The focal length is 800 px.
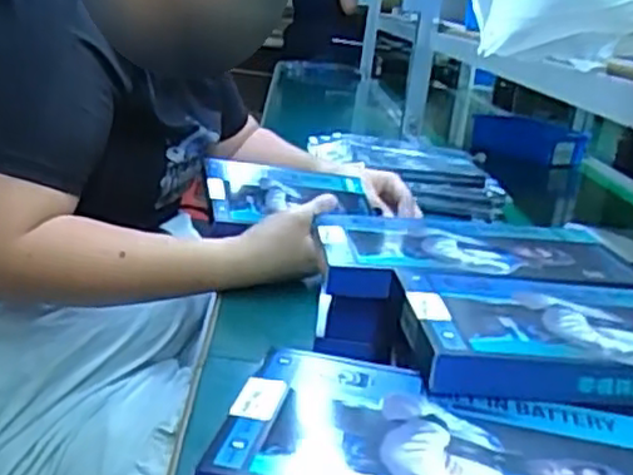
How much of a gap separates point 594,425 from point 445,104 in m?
2.303

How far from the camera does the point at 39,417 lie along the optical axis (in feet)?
2.393

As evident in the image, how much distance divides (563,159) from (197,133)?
2.908 feet

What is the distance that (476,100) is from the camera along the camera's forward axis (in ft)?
8.413

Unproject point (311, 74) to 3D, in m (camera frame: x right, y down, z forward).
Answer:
(-0.016, -0.536, 2.620)

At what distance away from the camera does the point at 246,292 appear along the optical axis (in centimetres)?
70.7

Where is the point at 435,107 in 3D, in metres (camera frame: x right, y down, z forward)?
(0.371, -0.410, 2.533)

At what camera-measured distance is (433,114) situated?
2.545 m

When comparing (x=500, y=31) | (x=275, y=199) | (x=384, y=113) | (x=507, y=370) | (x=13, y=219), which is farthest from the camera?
(x=384, y=113)

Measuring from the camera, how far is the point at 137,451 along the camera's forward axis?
27.94 inches

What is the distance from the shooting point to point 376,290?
399 mm

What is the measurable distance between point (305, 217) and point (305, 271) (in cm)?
5.1

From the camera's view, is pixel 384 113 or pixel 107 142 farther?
pixel 384 113

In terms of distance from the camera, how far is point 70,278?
658 mm

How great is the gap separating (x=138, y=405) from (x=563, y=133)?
1.008 m

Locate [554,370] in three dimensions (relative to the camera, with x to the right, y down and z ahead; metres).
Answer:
(0.089, 0.049, 0.316)

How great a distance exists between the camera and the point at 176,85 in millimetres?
859

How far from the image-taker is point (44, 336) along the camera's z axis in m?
0.747

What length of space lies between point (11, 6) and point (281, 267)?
0.331m

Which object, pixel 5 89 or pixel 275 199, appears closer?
pixel 5 89

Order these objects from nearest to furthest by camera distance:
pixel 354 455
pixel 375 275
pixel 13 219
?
pixel 354 455 < pixel 375 275 < pixel 13 219

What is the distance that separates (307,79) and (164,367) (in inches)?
75.61

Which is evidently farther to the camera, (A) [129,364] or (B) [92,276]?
(A) [129,364]
